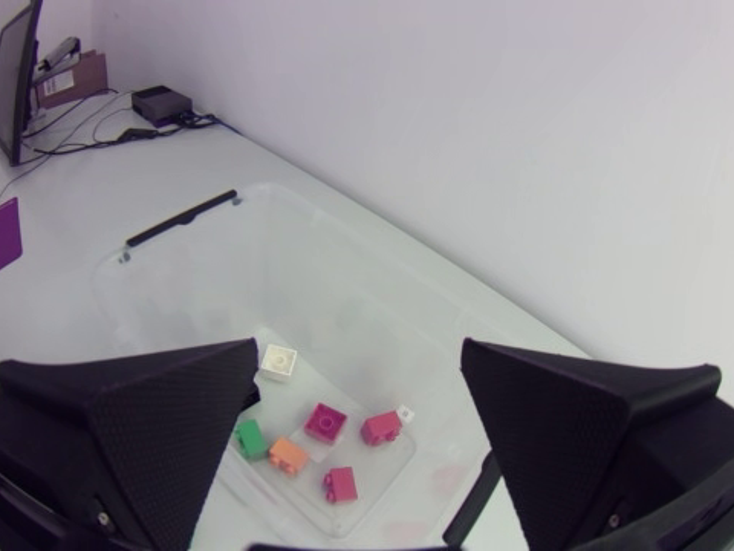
Operator: Estimate depth: the point at x=454, y=271. Answer in a sentence.
Robot: The camera sees the point at x=454, y=271 at a depth of 54.4 cm.
Operator: Is the point at x=542, y=130 or the point at x=274, y=74 the nearer one? Answer in a sentence.
Robot: Comparing how far the point at x=542, y=130 and the point at x=274, y=74 are from the camera, the nearer is the point at x=542, y=130.
Operator: dist the point at x=274, y=74 to the point at x=398, y=458? Answer in a sentence.
Robot: The direct distance between the point at x=274, y=74 and the point at x=398, y=458 works out to 70.4 cm.
